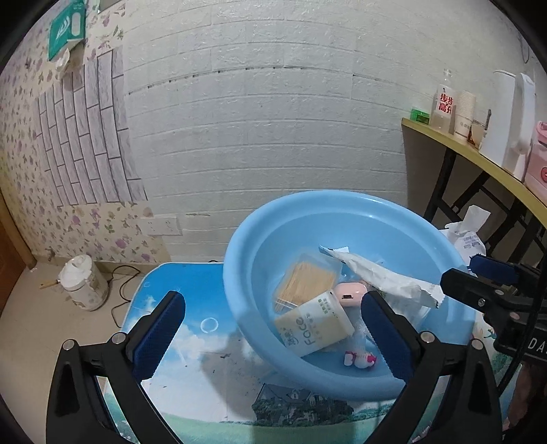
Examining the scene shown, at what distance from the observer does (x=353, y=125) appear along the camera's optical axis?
54.3 cm

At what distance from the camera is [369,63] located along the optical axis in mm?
412

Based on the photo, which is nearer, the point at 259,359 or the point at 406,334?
the point at 406,334

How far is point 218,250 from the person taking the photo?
0.839m

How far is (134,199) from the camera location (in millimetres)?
674

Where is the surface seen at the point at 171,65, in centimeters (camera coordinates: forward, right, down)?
(40.3, -28.8, -47.3)

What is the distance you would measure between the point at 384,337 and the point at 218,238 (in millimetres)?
769

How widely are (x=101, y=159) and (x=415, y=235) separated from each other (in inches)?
36.46

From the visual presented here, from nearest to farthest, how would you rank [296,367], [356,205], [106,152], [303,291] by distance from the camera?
[296,367] < [303,291] < [356,205] < [106,152]

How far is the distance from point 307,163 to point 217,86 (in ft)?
1.174

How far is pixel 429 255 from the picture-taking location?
0.675ft

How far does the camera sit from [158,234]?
77.9 centimetres

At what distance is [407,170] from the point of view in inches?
24.66

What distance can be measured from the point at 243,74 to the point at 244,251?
1.685ft

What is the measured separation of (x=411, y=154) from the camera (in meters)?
0.586

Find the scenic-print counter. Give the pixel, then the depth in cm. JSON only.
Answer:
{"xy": [191, 345], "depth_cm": 19.7}

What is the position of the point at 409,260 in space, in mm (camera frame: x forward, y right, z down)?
(234, 179, 38)

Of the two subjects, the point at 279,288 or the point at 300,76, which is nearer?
the point at 279,288
